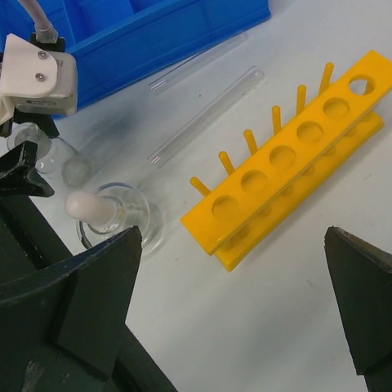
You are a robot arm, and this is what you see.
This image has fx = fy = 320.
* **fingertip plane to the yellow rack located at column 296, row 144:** 12.4 centimetres
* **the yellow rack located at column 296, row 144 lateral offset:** right 5.3 centimetres
